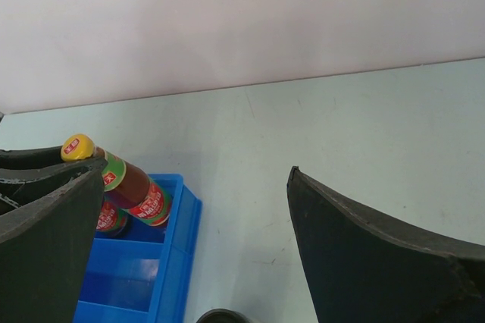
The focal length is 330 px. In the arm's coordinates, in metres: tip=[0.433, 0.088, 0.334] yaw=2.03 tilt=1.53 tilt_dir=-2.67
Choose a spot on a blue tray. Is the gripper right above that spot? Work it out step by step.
Blue tray: pixel (139, 264)
Spot straight below the gripper: (296, 301)
Offset right in the image ≈ -0.217 m
Offset up in the image ≈ 0.065 m
Image right, in the arm's axes = (cos(yaw), sin(yaw)) = (cos(2.03), sin(2.03)) = (-0.443, 0.896)
Image up, in the arm's axes = (-sin(yaw), cos(yaw)) = (-0.896, -0.443)
Move = offset right × image right + offset up × image up = -0.217 × (-0.443, 0.896) + 0.065 × (-0.896, -0.443) = (0.038, -0.223) m
Target = tip + move = (0.433, 0.088) + (0.038, -0.223) = (0.471, -0.135) m
Distance to move = √(0.038² + (-0.223)²) = 0.226 m
Lined up (within 0.02 m)? 0.226 ≥ 0.02, so no
